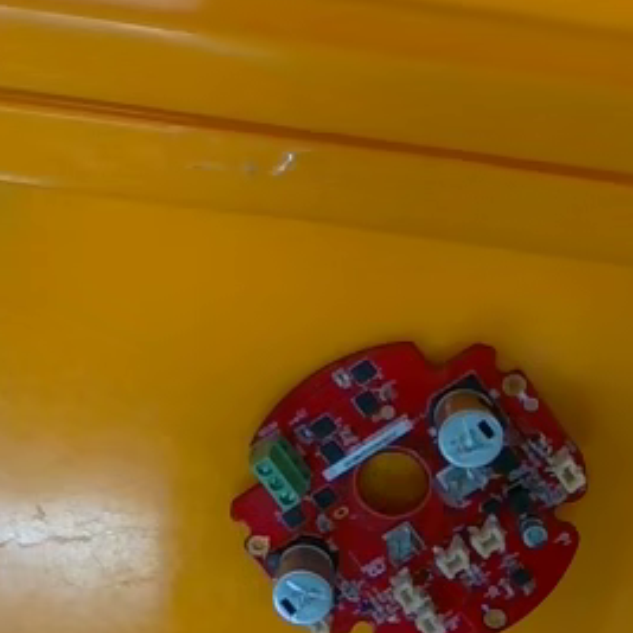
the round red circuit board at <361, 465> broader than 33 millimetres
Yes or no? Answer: Yes
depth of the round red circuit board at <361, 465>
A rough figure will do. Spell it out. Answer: Two hundred fifty-seven millimetres
